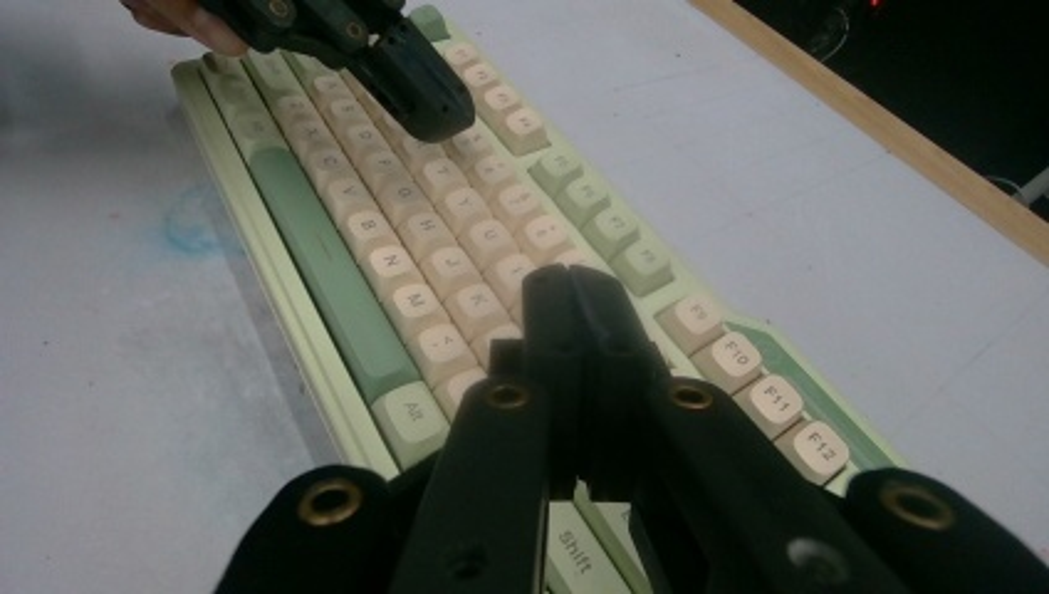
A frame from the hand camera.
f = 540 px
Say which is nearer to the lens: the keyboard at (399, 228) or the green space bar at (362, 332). the green space bar
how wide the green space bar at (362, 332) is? 1.6 cm
